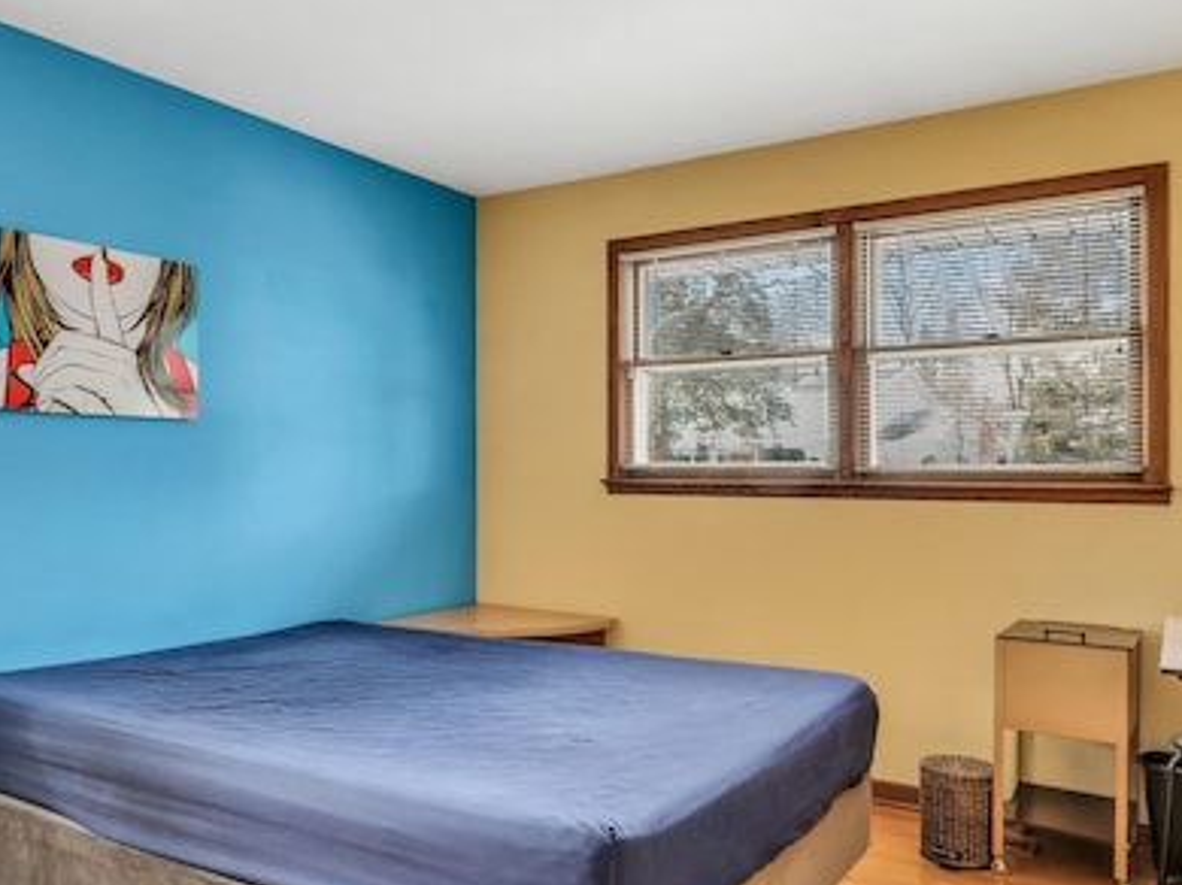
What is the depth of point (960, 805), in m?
3.31
